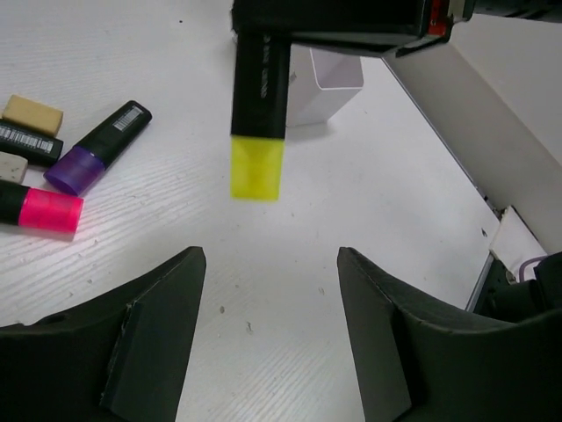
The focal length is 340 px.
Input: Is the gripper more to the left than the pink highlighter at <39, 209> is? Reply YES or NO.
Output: NO
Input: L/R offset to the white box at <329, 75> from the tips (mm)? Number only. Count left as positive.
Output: -67
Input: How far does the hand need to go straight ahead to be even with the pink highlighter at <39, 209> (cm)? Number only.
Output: 6.1
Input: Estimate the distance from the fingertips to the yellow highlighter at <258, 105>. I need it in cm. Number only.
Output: 7.0
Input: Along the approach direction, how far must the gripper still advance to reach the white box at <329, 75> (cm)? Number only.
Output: 33.8
